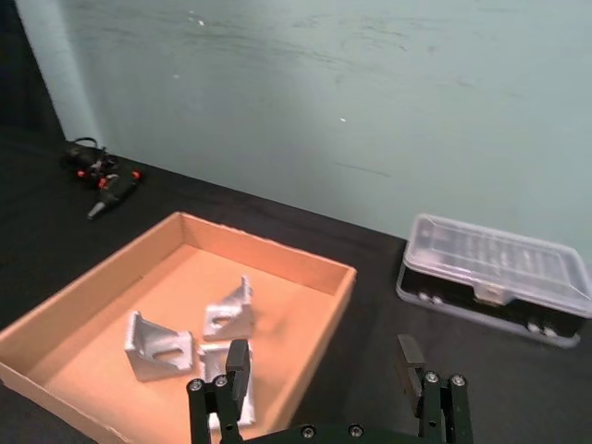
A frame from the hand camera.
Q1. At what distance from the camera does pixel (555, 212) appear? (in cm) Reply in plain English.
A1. 58.7 cm or so.

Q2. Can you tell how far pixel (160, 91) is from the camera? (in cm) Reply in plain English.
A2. The camera is 85.2 cm from pixel (160, 91).

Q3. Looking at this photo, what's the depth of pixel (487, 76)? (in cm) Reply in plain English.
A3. 54.0 cm or so.

